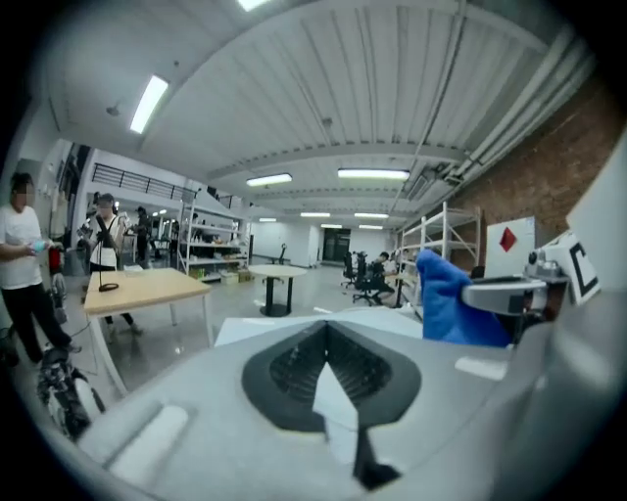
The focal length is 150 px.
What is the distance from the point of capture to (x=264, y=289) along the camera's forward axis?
3.499 metres

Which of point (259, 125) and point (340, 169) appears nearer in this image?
point (259, 125)

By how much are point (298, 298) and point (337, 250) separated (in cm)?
328.6

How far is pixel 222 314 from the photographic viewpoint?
1.957 meters

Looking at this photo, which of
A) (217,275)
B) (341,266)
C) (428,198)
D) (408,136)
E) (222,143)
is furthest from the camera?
(341,266)

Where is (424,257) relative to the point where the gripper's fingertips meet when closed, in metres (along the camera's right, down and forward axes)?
(0.135, -0.041, 0.065)

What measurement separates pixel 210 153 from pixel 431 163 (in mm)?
4207

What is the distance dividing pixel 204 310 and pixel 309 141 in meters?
2.629

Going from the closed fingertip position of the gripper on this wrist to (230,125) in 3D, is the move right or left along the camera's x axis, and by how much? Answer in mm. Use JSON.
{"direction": "left", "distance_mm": 1322}

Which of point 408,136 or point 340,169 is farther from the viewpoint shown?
point 340,169

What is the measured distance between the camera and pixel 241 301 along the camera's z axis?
2.560 m

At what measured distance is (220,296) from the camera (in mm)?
2566

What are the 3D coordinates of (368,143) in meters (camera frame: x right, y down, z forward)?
(0.763, -1.625, 1.921)

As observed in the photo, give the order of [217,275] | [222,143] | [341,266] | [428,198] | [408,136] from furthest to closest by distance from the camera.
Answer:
[341,266], [217,275], [428,198], [222,143], [408,136]

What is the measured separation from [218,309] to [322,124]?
324.7 centimetres

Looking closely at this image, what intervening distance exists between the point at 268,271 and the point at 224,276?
2.121m

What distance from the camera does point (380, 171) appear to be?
2.104 m

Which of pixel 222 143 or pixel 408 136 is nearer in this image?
pixel 408 136

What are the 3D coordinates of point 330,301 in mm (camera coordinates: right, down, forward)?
(247, 1167, 3083)

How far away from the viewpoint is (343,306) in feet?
9.334

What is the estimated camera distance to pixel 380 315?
37.2 cm

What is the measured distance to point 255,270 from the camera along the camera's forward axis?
2152 millimetres

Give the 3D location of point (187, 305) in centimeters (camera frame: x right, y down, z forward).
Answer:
(-219.6, 96.0, 187.6)

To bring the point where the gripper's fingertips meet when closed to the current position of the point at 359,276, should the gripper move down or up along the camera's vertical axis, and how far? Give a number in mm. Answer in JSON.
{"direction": "down", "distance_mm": 559}

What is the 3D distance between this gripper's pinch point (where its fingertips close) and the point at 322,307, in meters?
2.845

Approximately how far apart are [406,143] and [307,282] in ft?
13.556

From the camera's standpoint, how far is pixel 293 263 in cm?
565.4
